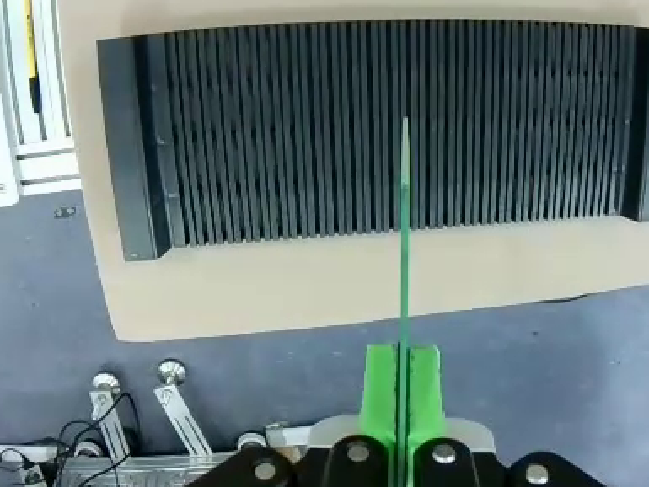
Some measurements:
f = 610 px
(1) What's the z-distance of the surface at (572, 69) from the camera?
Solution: Roughly 0.469 m from the viewpoint.
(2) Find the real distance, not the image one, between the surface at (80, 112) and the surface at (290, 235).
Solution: Just about 0.211 m.
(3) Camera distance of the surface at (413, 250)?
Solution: That's 0.542 m.
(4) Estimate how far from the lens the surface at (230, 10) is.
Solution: About 0.459 m.
